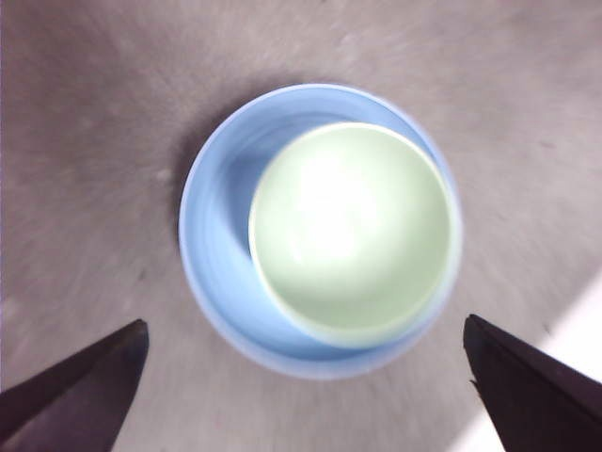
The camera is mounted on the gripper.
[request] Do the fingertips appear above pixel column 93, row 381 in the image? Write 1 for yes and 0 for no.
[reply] 1.
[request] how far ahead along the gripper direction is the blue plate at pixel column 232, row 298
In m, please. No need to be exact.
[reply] About 0.15 m along the axis.
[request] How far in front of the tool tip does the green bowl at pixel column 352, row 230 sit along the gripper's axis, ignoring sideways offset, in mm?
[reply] It's 195 mm.
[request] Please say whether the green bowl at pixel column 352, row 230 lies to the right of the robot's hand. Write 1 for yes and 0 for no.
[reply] 1
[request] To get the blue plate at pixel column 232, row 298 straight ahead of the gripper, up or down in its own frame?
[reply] The gripper should go down.
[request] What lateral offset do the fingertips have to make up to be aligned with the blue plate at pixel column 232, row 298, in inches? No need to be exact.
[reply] Close to 2 in to the left.
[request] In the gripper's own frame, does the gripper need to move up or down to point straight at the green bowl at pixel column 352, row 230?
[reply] Shift down.
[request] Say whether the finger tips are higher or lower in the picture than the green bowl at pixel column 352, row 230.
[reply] In the picture, the finger tips appear lower than the green bowl at pixel column 352, row 230.
